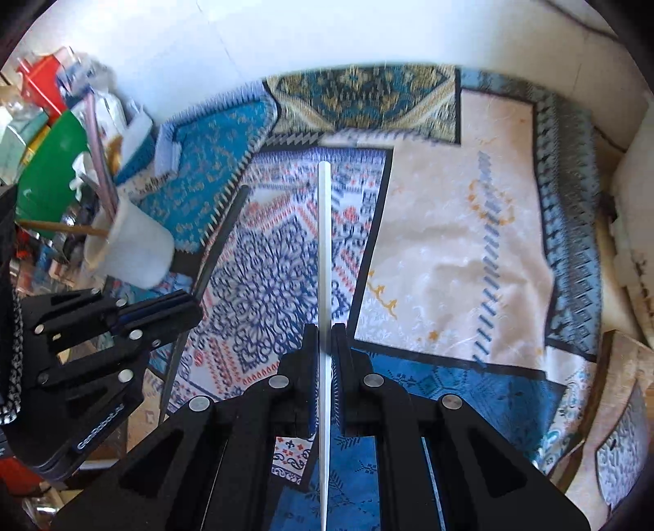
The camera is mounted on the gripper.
Which of these two is further from the camera: the white chopstick at pixel (324, 244), the patchwork patterned cloth at pixel (449, 244)?
A: the patchwork patterned cloth
B: the white chopstick
A: the patchwork patterned cloth
What's the extra depth of the black chopstick at pixel (223, 236) beyond the spot at pixel (531, 339)?
A: 5 inches
B: 9 inches
A: 5 inches
Estimate depth: the spot at pixel (508, 335).
A: 6 inches
B: 3 inches
A: 6 inches
Which is further into the scene, the spot at pixel (387, 59) or the spot at pixel (441, 366)?
A: the spot at pixel (387, 59)
B: the spot at pixel (441, 366)
A: the spot at pixel (387, 59)
Between the spot at pixel (128, 150) and the spot at pixel (256, 215), which is nearer the lens?
A: the spot at pixel (256, 215)
B: the spot at pixel (128, 150)
A: the spot at pixel (256, 215)
